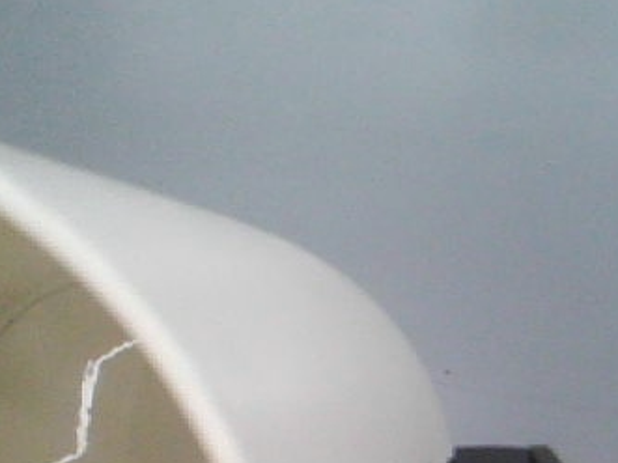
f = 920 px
The spot at pixel (x=144, y=101) — depth (feet)?
=> Its depth is about 6.4 ft.
Compute the norm of the vector from the spot at pixel (x=299, y=344) to the spot at pixel (x=562, y=407). [feet]
=> That's roughly 4.1 ft.
How far is the spot at pixel (x=40, y=176) from where the picture was taken (feet)?
=> About 0.3 ft from the camera.
Out of the spot at pixel (x=607, y=211) and the spot at pixel (x=299, y=344), which one is the farther away?
=> The spot at pixel (x=607, y=211) lies farther out.
What's the camera's distance to the spot at pixel (x=549, y=36) (feet)?
=> Maybe 6.3 ft.
Estimate how far from the lens the spot at pixel (x=562, y=407) is. [feet]
=> Estimated at 4.1 ft.
Please verify whether the lens is less than 0.35 ft from the spot at pixel (x=185, y=391). Answer yes or no.
=> Yes
